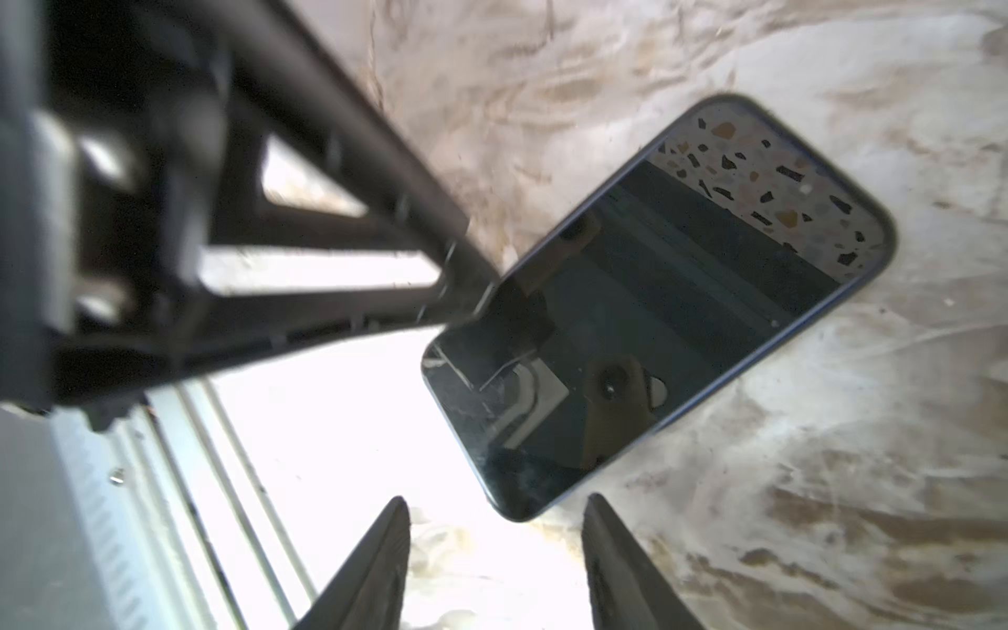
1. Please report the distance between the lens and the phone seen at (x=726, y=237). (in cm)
12.3
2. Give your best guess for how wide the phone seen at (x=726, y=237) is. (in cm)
7.9
